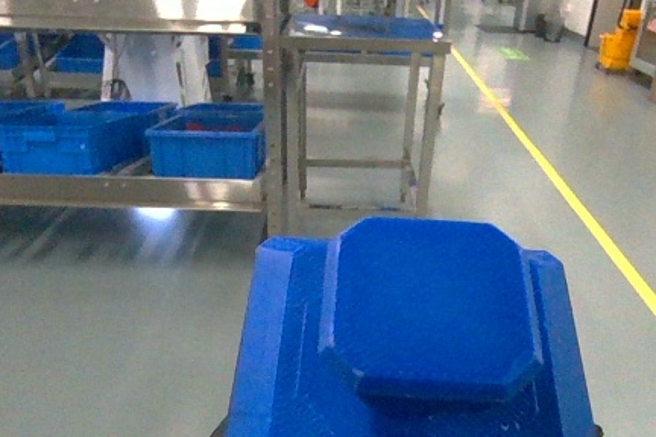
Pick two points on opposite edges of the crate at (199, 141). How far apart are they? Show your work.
Real span ~ 35.9 cm
Edge pixels: (149, 141), (263, 141)
Apparent span = 263 - 149 = 114 px
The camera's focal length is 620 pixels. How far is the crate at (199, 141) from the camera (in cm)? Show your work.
Depth = focal length * real span / apparent span = 620 * 35.9 / 114 = 195.2 cm
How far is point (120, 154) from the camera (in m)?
2.21
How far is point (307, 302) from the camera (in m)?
0.08
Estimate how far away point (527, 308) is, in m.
0.07
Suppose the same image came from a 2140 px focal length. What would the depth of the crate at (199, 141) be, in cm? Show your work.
Depth = focal length * real span / apparent span = 2140 * 35.9 / 114 = 673.9 cm
